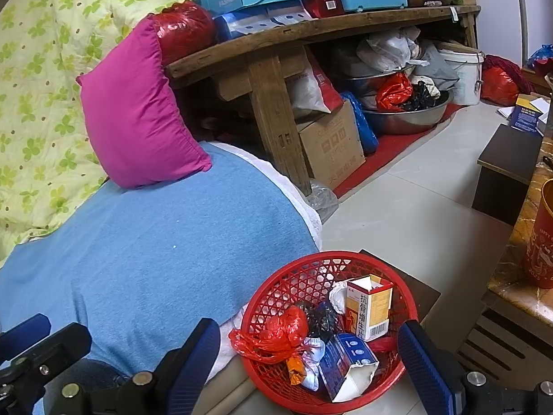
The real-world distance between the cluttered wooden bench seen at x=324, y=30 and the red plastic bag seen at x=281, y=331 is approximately 77.6 centimeters.
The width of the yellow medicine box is 6.3 centimeters.
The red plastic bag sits 38.0 centimeters from the camera.
